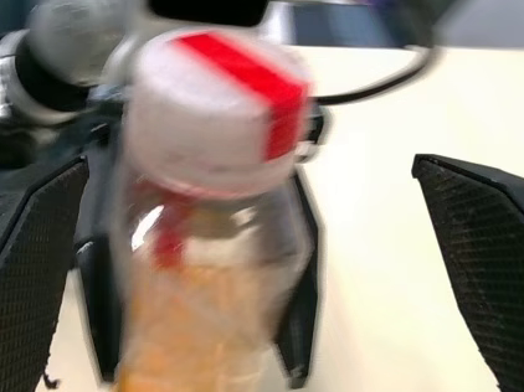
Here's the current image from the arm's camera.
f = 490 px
> width check, the white cap @ (217,104) vs 2 centimetres: is it wider
yes
> How far from the camera would you say the bottle @ (190,166) is? I need it in centimeters. Roughly is fine. Spell it out.
nine centimetres
> What's the depth of the white cap @ (217,104) in this frame? I need it in centimeters. Roughly is fine. Spell it out.
nine centimetres
